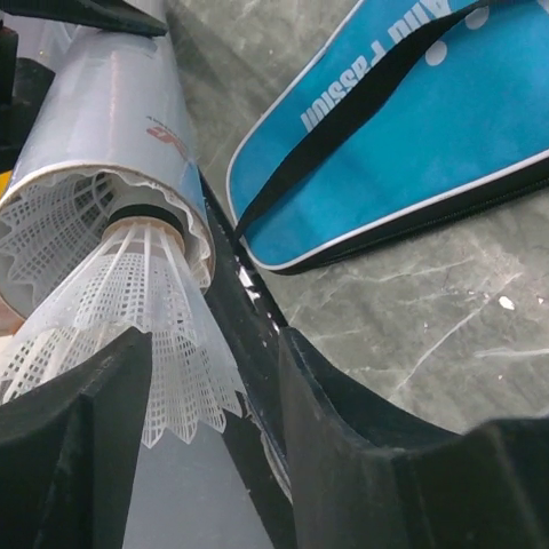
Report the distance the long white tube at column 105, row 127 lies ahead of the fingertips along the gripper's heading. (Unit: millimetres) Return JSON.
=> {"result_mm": 55}
